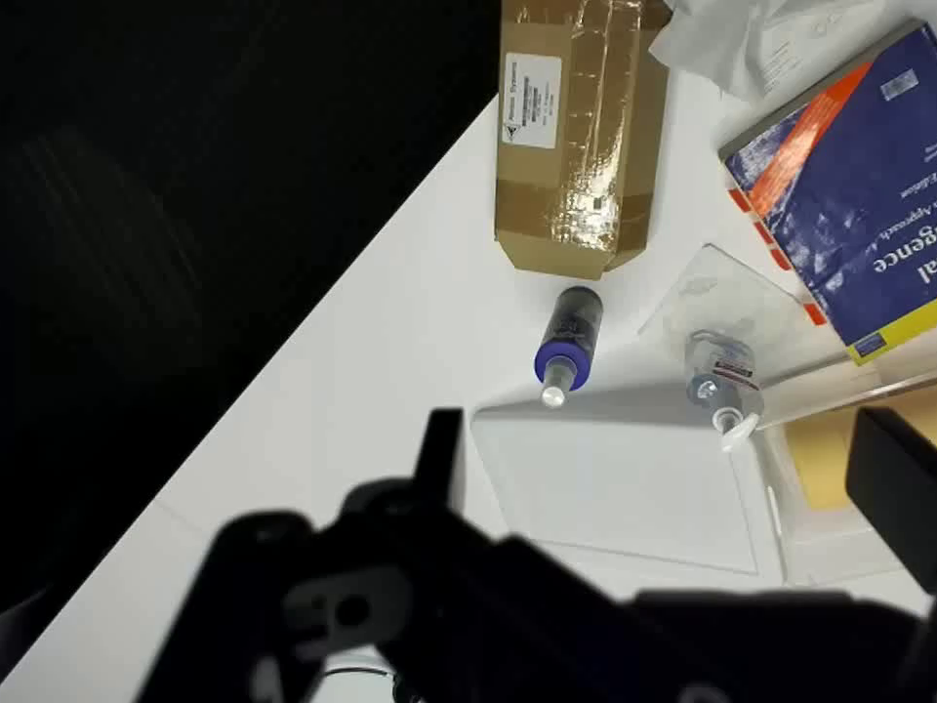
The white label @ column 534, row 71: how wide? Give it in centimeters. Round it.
In reality, the white label @ column 534, row 71 is 5 centimeters wide.
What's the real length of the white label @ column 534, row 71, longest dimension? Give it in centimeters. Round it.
The overall length of the white label @ column 534, row 71 works out to 8 centimeters.
